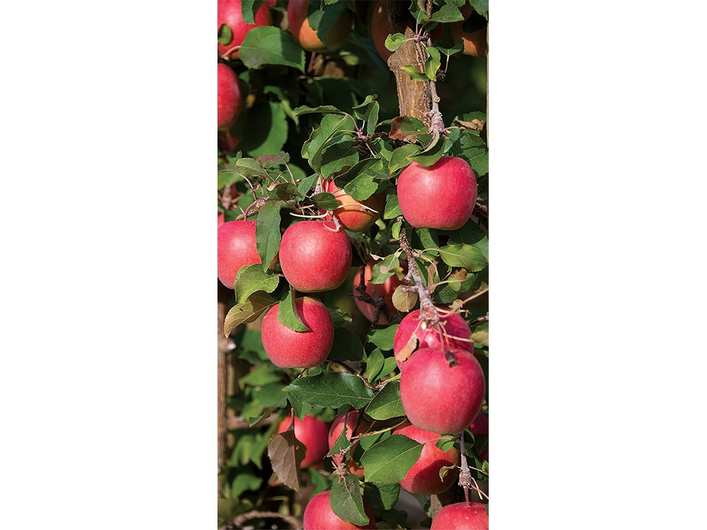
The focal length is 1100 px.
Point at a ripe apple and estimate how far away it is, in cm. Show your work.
Location: (442, 390)
Edge pixels: (401, 374), (480, 406)
Apparent span = √((480 − 401)² + (406 − 374)²) = 85 px
True span ≈ 7.4 cm
Depth = focal length × true span ÷ apparent span = 1100 × 7.4 ÷ 85 = 95.8 cm
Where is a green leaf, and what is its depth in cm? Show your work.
Location: (331, 390)
Edge pixels: (285, 387), (373, 393)
Apparent span = √((373 − 285)² + (393 − 387)²) = 88 px
True span ≈ 8.9 cm
Depth = focal length × true span ÷ apparent span = 1100 × 8.9 ÷ 88 = 111.2 cm
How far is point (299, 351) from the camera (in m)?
1.10
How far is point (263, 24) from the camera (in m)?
1.38
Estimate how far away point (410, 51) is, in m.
1.12
